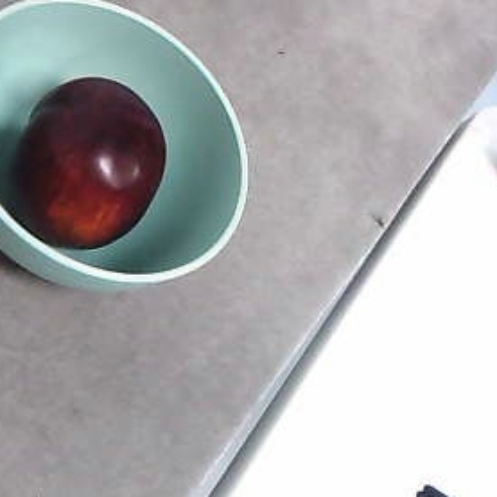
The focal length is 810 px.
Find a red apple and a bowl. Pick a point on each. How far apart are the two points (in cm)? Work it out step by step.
Red apple: at (90, 149), depth ≈ 30.1 cm
Bowl: at (47, 42), depth ≈ 33.1 cm
Gap in the image plane ≈ 5.4 cm
Depth gap = 33.1 − 30.1 = 3.0 cm
Straight-line distance = √(gap in the image plane² + depth gap²) = √(5.4² + 3.0²) = 6.2 cm
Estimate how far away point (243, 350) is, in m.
0.373
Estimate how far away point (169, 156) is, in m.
0.359
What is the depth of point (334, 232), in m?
0.425
